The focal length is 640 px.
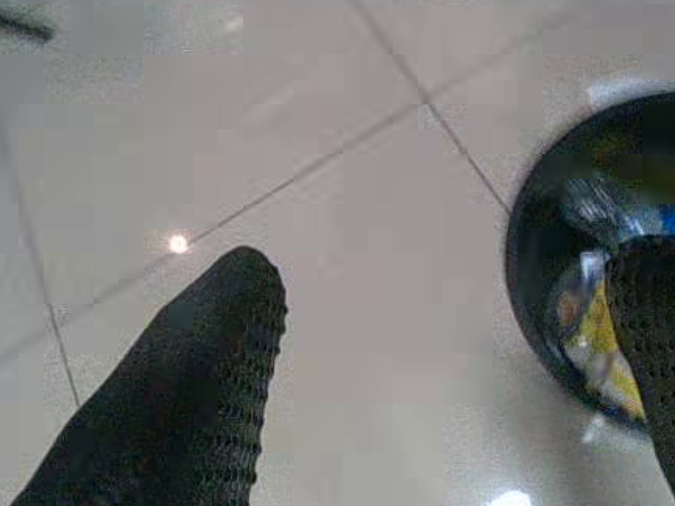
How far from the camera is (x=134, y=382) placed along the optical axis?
70 millimetres

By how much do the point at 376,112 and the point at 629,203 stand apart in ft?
1.265

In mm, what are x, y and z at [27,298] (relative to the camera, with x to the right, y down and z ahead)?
(-408, 58, 873)

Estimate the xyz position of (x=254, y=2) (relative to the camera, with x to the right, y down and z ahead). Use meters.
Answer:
(-0.118, -0.362, 0.902)

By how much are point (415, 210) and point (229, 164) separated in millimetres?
261

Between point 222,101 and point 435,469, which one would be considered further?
point 222,101

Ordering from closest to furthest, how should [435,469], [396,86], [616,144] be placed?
[616,144], [435,469], [396,86]

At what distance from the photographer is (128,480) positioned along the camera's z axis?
0.211ft

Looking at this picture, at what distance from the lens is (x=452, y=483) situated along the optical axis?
0.636 metres

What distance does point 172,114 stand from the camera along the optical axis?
88.7 centimetres

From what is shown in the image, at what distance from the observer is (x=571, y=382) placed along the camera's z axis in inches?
15.95

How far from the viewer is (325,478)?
678mm

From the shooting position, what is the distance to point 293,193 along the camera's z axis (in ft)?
2.630

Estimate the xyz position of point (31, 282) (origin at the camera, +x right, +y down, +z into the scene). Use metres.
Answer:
(-0.405, 0.038, 0.878)

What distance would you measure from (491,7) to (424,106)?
16.6 centimetres

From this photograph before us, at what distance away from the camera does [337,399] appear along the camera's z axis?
0.702m

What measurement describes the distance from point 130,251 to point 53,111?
0.896ft

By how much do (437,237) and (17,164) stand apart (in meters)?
0.624

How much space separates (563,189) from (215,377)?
0.463 metres

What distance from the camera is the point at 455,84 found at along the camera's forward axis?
2.560 feet

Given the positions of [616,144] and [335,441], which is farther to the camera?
[335,441]

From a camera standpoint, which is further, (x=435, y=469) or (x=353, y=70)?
(x=353, y=70)

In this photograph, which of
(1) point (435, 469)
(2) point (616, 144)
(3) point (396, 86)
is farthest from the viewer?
(3) point (396, 86)
